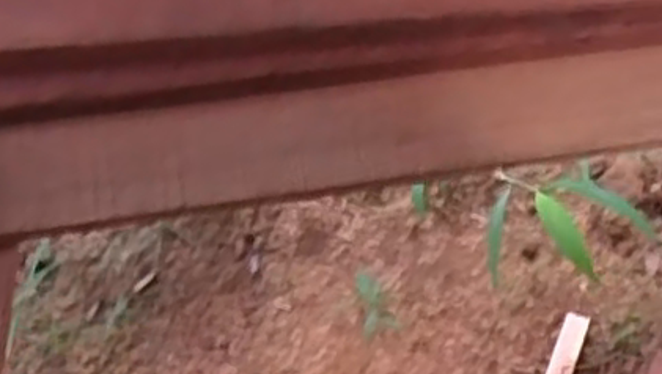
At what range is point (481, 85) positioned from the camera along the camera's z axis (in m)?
0.567

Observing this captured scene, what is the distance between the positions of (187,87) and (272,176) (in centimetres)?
6.7

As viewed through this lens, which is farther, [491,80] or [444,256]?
[444,256]

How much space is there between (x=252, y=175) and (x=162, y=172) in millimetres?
49

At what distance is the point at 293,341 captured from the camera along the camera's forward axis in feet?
4.315

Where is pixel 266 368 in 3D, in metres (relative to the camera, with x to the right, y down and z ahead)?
(-0.081, 0.230, 1.294)

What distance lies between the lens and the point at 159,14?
0.536 metres

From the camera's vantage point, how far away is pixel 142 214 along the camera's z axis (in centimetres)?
54.6

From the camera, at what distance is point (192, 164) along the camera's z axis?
55.6cm

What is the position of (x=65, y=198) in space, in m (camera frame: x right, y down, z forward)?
(-0.138, 0.006, 0.549)

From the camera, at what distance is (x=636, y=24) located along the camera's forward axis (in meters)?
0.543

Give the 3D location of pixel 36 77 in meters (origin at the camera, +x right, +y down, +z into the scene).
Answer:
(-0.153, -0.057, 0.551)

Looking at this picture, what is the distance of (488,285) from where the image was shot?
4.237ft

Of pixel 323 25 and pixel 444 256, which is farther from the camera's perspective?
pixel 444 256

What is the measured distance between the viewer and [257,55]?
54.6 cm

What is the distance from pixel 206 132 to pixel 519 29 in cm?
17.8

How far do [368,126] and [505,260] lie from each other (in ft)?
2.728

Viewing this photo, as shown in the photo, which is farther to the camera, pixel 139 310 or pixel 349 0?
pixel 139 310

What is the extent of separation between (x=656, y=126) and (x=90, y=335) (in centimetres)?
93.8

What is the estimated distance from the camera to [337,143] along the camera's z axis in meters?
0.554
